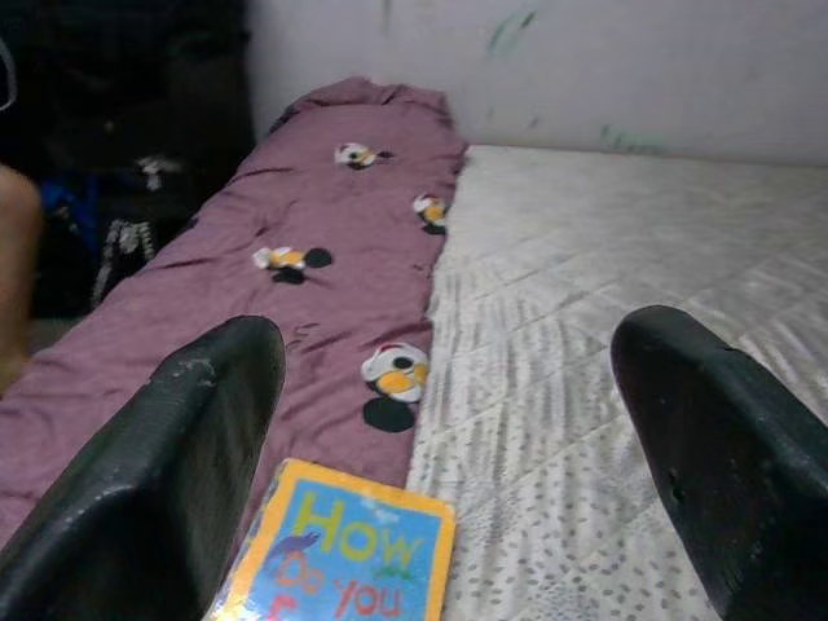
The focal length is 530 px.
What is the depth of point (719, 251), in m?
0.927
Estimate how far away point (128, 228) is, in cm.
117.9
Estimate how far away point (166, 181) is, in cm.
119.4
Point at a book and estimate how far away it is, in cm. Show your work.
Pixel: (340, 559)
Edges: (246, 540), (453, 540)
Apparent size = 453 - 246 = 207 px
True size ≈ 16.4 cm
Depth = focal length · true size / apparent size = 530 · 16.4 / 207 = 42.0 cm
